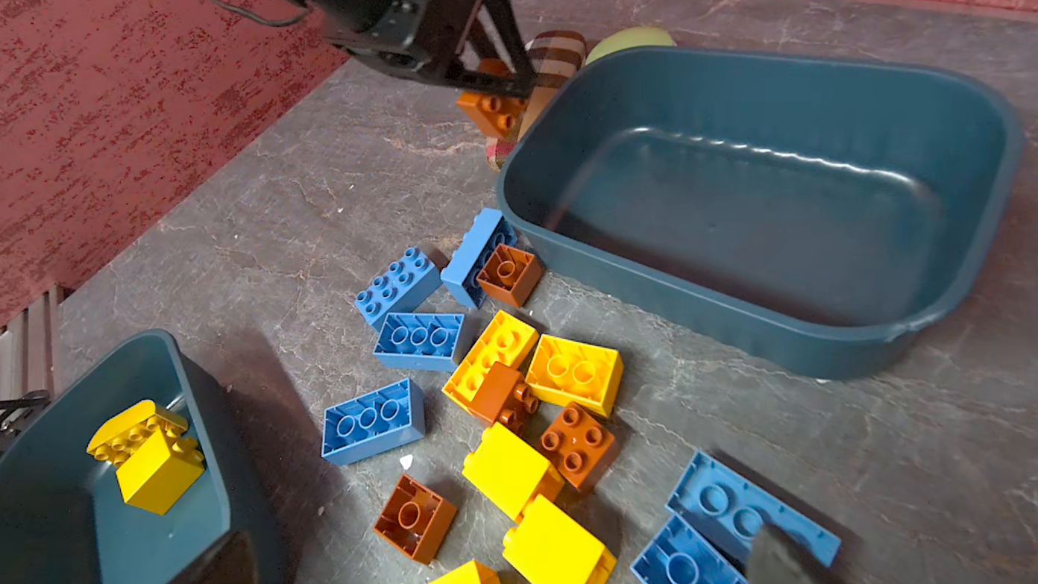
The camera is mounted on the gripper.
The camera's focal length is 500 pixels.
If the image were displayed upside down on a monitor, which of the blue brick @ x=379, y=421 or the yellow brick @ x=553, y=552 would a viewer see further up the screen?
The yellow brick
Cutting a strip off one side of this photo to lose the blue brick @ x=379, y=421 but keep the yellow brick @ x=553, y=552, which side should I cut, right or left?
Left
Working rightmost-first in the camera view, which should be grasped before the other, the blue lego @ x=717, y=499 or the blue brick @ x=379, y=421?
The blue lego
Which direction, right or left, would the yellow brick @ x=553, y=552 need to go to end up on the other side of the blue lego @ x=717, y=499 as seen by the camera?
Right
